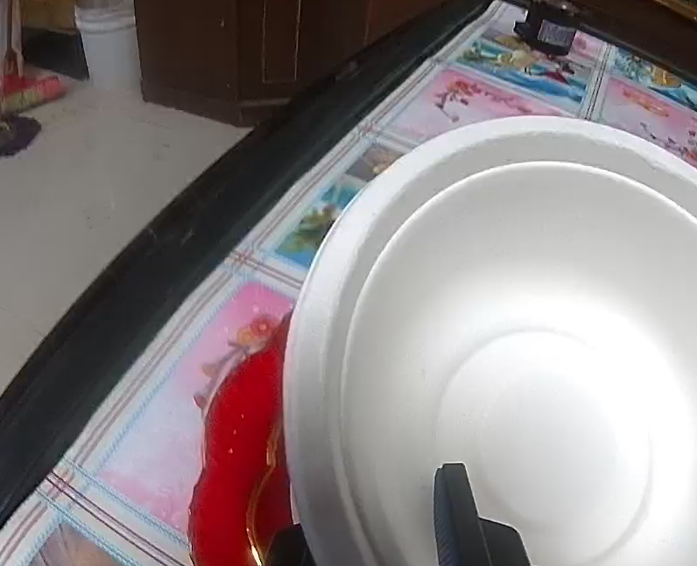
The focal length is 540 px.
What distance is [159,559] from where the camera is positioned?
17.9 centimetres

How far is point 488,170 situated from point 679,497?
0.364 ft

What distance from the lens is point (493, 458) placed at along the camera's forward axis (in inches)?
5.44

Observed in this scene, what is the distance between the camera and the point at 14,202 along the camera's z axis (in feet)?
4.52

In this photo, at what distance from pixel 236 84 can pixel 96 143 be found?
1.611ft

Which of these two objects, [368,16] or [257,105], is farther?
[257,105]

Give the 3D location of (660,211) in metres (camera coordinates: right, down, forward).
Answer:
(0.089, -0.023, 0.136)

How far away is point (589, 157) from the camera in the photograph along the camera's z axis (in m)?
0.13

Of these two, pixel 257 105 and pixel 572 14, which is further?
pixel 257 105

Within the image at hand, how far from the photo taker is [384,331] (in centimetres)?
12.1

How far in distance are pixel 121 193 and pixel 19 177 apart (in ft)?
1.32

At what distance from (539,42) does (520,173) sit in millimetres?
477

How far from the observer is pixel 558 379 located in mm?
148

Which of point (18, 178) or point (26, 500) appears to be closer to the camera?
point (26, 500)

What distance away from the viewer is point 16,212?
1352 millimetres

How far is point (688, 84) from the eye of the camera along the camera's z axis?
0.55 m

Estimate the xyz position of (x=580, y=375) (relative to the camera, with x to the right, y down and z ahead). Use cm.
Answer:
(6.9, 2.7, 14.9)
